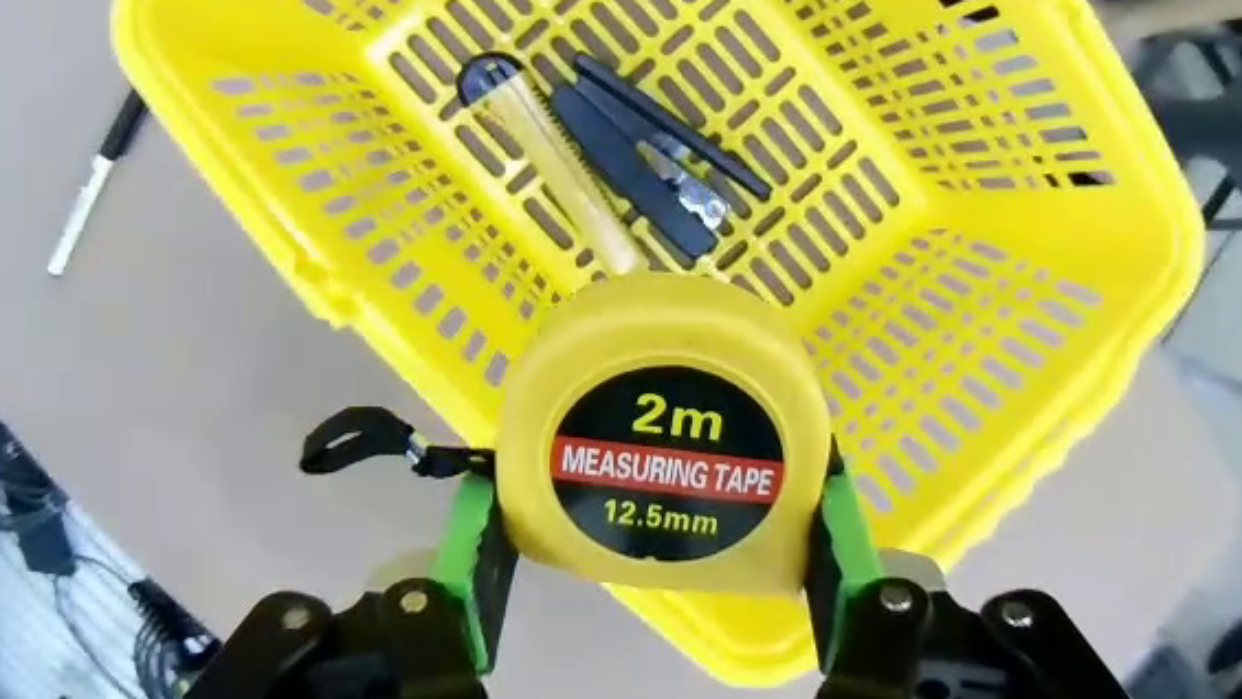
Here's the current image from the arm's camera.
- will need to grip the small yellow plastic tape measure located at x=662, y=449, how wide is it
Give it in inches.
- 2.0 in
